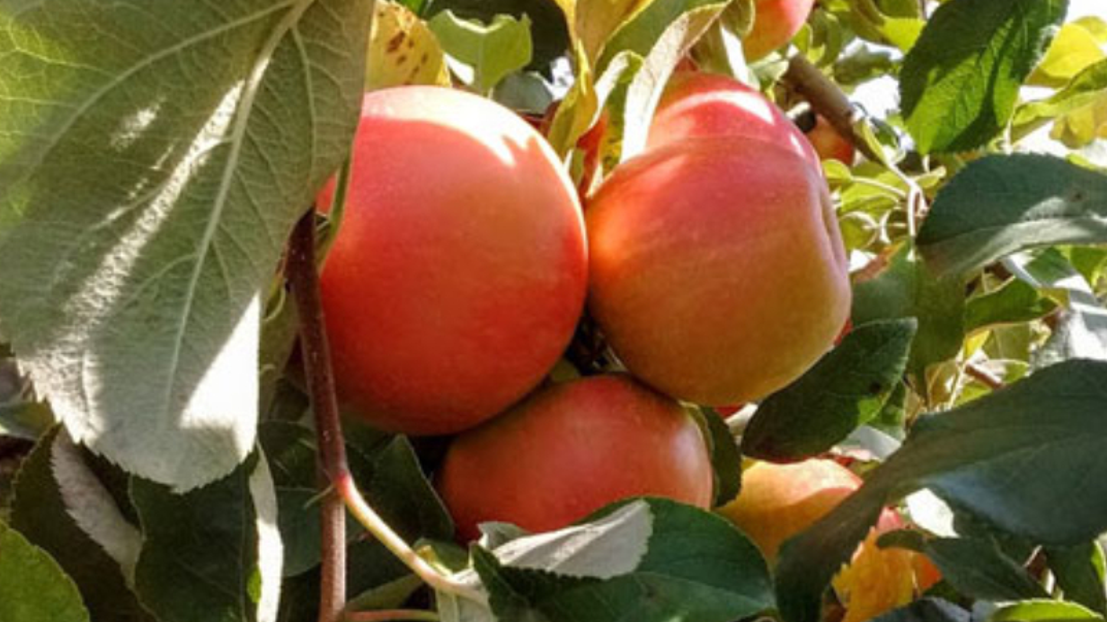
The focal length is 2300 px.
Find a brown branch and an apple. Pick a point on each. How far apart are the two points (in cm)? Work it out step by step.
Brown branch: at (325, 444), depth ~ 46.3 cm
Apple: at (451, 262), depth ~ 48.7 cm
Difference in the image plane ~ 4.4 cm
Depth difference = 48.7 - 46.3 = 2.4 cm
Straight-line distance = sqrt(difference in the image plane**2 + depth difference**2) = sqrt(4.4**2 + 2.4**2) = 5.0 cm
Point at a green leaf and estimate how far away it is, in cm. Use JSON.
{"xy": [1027, 464], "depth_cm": 44.4}
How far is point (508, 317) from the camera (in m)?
0.493
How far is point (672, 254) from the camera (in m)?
0.511
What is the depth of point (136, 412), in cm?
41.4
